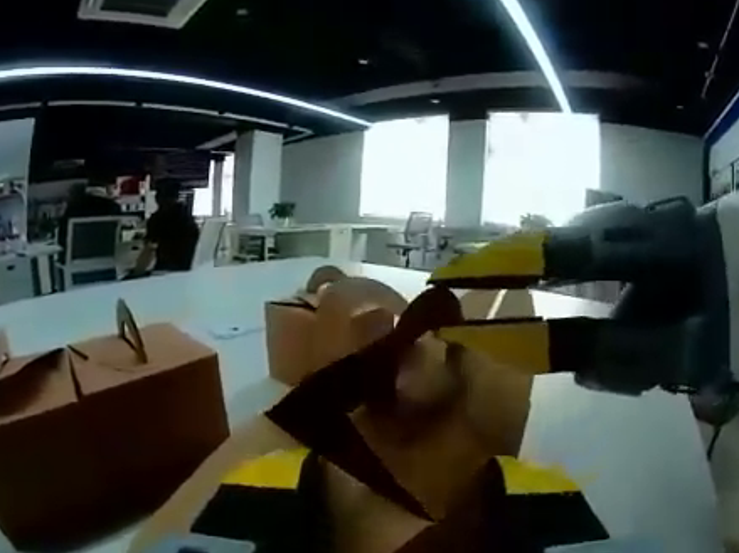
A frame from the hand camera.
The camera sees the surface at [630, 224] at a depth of 12 centimetres.
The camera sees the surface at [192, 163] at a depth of 288 centimetres.
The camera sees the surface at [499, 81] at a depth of 350 centimetres.
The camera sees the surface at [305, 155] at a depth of 595 centimetres.
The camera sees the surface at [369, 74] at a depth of 379 centimetres.
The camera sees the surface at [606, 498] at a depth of 17 centimetres.
